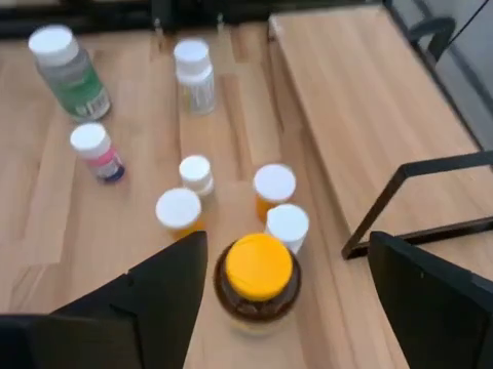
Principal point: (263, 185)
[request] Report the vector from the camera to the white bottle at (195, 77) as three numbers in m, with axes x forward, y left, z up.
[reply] (0.433, 0.084, 0.142)
